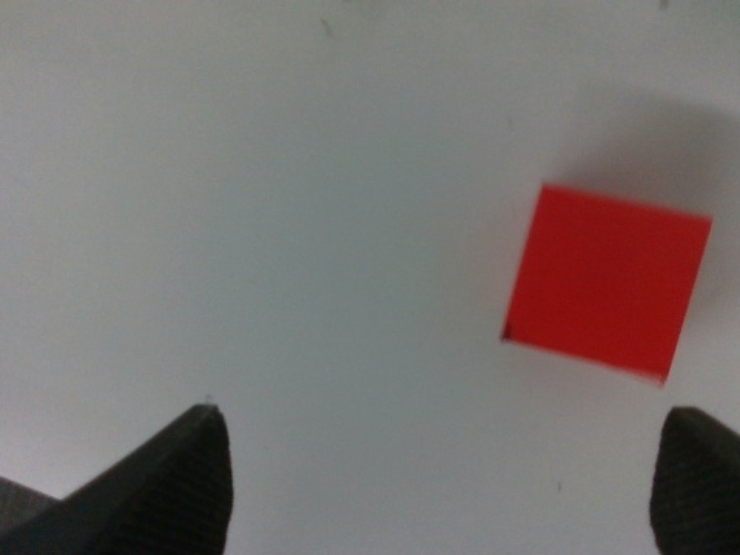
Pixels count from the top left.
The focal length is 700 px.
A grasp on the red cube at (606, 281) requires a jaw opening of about 4.8 cm.
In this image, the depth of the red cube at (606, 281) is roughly 19.9 cm.
